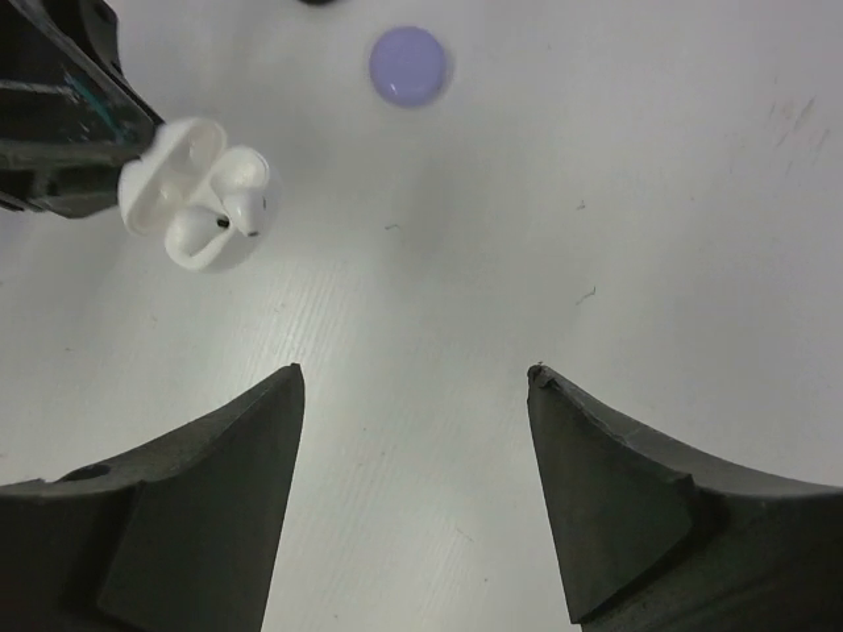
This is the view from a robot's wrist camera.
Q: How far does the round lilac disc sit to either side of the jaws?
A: 5mm to the left
